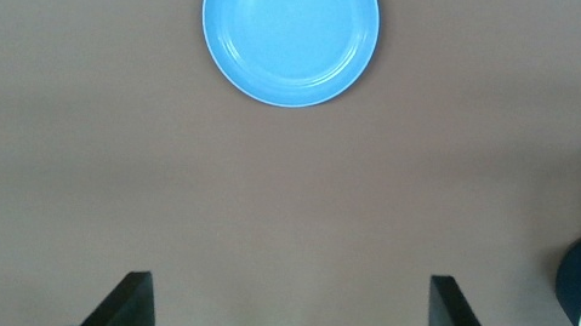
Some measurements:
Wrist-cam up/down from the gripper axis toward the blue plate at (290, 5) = up
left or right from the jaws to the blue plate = left
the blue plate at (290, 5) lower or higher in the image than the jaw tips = higher
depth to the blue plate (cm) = 54
